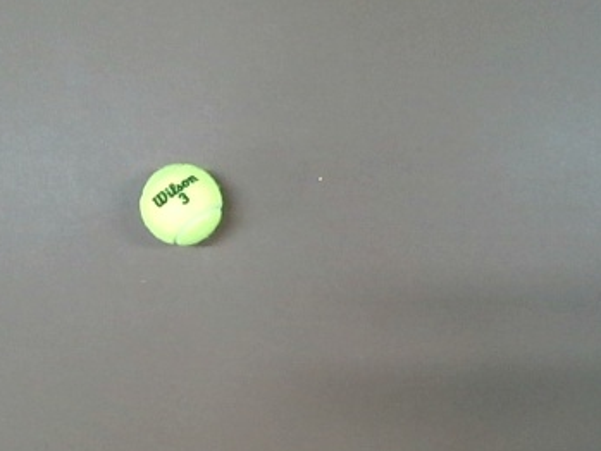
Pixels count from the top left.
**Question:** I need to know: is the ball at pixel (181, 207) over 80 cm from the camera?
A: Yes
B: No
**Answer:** B

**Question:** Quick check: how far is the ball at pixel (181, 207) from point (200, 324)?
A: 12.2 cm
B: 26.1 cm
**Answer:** A

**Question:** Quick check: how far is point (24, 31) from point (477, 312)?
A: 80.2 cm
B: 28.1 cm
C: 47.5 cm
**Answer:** C

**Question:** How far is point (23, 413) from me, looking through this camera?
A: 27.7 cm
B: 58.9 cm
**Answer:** B

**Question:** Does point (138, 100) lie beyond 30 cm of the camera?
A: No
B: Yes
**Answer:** B

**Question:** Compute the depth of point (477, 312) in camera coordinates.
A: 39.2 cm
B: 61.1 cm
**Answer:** B

